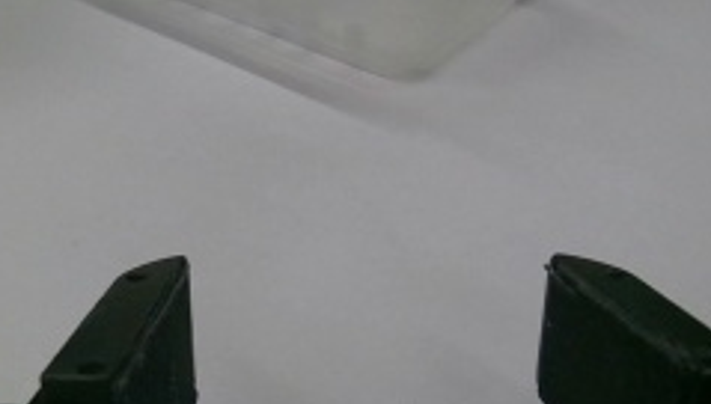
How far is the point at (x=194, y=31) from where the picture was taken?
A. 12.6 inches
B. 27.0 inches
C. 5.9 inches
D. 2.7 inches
A
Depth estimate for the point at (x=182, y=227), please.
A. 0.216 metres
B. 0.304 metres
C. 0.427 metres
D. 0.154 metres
A
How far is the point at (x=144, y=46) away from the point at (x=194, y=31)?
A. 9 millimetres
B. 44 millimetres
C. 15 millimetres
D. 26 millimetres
D
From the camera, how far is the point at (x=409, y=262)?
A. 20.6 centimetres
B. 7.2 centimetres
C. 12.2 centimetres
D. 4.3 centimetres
A
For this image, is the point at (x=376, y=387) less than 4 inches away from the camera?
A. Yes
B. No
B
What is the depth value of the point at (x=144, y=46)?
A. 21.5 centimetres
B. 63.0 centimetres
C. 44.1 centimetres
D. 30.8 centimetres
D
